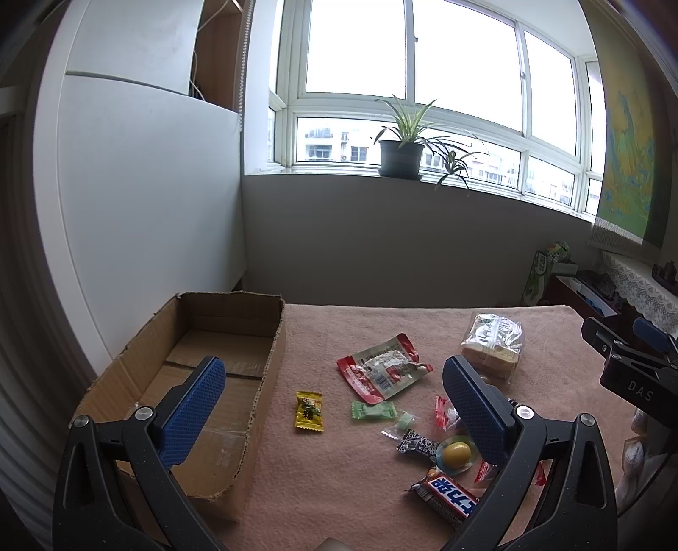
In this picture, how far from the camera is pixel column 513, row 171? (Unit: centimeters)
Roughly 137cm
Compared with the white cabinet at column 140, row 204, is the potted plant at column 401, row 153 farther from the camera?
Yes
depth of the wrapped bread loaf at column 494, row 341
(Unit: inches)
Roughly 11in
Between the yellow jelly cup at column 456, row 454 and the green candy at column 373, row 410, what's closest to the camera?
The yellow jelly cup
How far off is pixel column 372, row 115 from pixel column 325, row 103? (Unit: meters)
Roughly 0.28m
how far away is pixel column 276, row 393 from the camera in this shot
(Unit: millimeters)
Roughly 262mm
